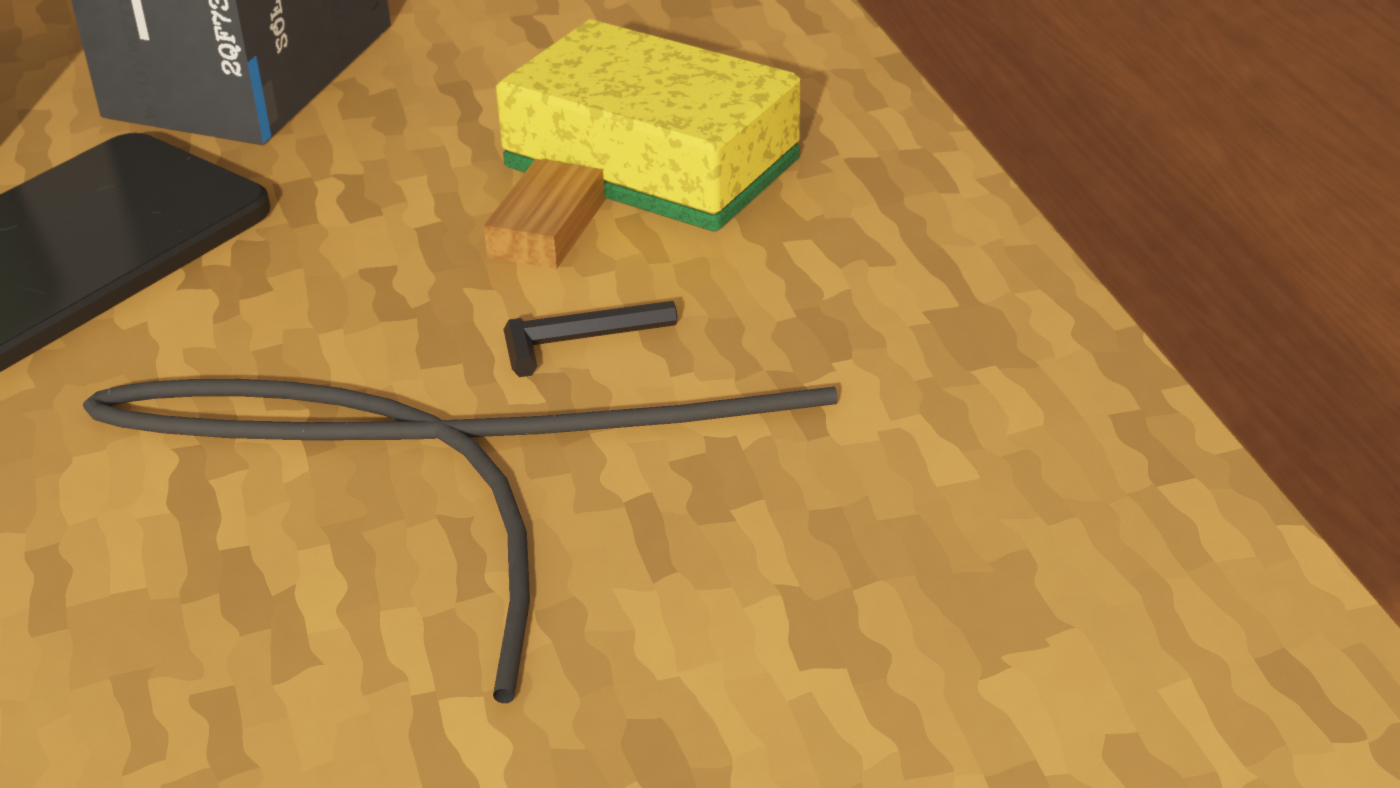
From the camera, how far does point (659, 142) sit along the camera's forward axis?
580 mm

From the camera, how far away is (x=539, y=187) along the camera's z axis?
59.1cm

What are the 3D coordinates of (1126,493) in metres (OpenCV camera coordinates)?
(0.112, 0.026, 0.484)

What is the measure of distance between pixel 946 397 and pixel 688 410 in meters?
0.073

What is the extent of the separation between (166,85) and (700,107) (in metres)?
0.193

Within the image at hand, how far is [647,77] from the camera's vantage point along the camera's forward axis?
60.6cm

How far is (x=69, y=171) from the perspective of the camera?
24.15 inches

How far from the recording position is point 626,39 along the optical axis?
2.060ft

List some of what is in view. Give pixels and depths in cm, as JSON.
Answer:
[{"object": "sponge", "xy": [654, 121], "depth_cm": 58.2}]

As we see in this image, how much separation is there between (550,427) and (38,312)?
0.165 meters

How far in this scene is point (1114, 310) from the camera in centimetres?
55.0

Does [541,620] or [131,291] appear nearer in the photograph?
[541,620]

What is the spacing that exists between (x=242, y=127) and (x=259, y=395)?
0.496ft

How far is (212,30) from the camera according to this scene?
61.7 centimetres

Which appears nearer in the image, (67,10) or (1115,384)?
(1115,384)

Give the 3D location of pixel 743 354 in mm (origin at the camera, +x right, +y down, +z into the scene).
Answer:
(13, -12, 537)

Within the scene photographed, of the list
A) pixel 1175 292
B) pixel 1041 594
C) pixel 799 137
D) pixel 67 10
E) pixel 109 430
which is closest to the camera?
pixel 1041 594

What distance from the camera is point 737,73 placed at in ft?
1.990
